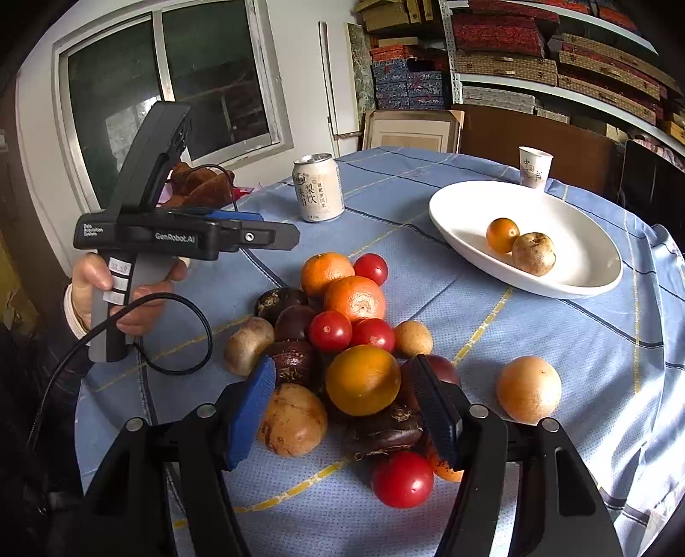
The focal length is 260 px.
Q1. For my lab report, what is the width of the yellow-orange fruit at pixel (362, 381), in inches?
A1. 1.5 in.

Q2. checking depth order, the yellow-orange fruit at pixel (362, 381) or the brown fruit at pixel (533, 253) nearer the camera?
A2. The yellow-orange fruit.

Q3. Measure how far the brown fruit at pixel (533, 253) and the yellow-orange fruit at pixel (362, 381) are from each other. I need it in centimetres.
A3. 19.4 cm.

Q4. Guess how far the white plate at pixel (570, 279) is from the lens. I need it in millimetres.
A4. 203 mm.

